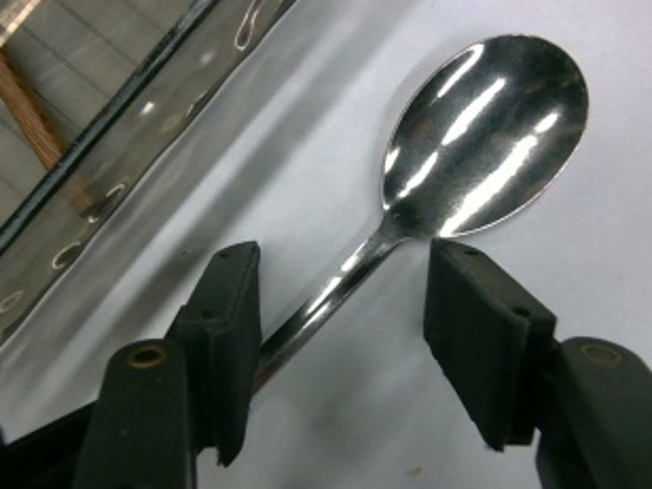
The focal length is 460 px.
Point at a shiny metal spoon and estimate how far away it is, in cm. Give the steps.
Pixel: (481, 140)
Edge pixels: (312, 336), (559, 48)
Apparent span = √((559 - 312)² + (336 - 48)²) = 379 px
Actual span ≈ 8.2 cm
Depth = focal length · actual span / apparent span = 460 · 8.2 / 379 = 10.0 cm
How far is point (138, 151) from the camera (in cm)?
9.6
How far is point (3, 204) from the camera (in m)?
0.11
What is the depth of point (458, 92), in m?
0.10
